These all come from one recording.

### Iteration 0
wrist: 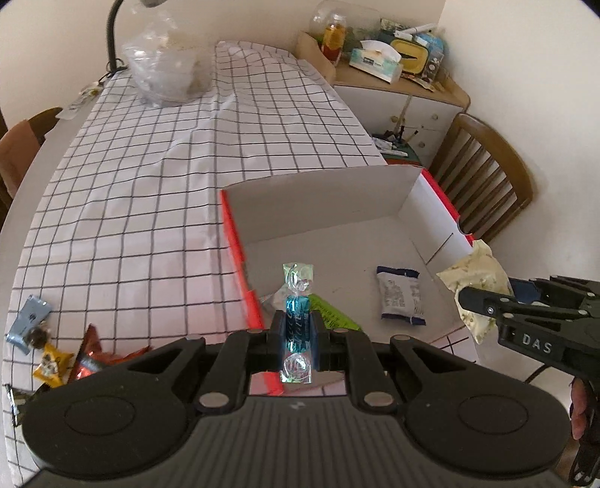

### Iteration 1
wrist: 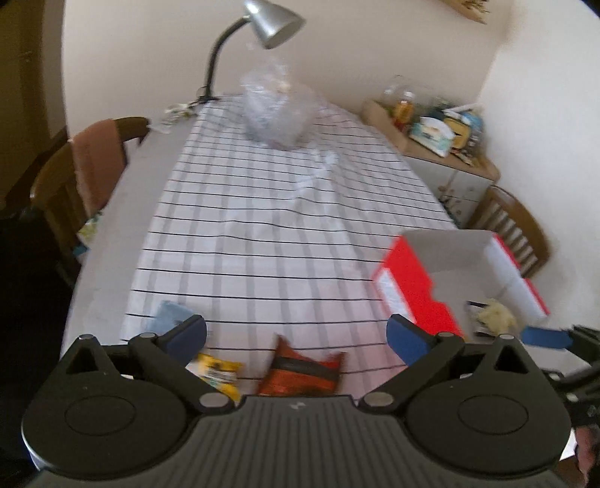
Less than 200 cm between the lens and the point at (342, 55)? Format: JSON {"estimate": true}
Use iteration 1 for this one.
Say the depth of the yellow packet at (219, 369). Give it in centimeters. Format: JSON {"estimate_cm": 28.1}
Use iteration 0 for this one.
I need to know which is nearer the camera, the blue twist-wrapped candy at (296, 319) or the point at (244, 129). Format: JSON {"estimate": "blue twist-wrapped candy at (296, 319)"}
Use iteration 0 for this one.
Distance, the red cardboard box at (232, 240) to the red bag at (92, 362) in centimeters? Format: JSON {"estimate_cm": 19.7}
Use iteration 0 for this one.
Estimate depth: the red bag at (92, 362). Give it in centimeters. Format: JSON {"estimate_cm": 21.0}
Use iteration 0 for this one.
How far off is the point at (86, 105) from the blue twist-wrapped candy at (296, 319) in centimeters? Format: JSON {"estimate_cm": 85.0}
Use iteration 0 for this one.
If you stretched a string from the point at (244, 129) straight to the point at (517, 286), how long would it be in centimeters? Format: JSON {"estimate_cm": 52.8}
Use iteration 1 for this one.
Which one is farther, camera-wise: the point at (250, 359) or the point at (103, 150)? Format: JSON {"estimate": "point at (103, 150)"}
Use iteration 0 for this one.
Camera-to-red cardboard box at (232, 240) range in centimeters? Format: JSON {"estimate_cm": 25.4}
